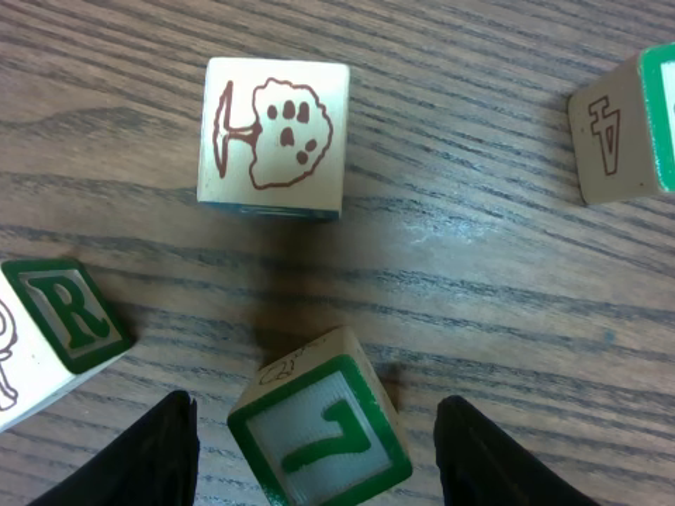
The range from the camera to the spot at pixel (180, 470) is 7.6 cm.
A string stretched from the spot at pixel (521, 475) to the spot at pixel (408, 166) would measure 8.1 cm.
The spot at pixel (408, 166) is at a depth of 12.2 cm.
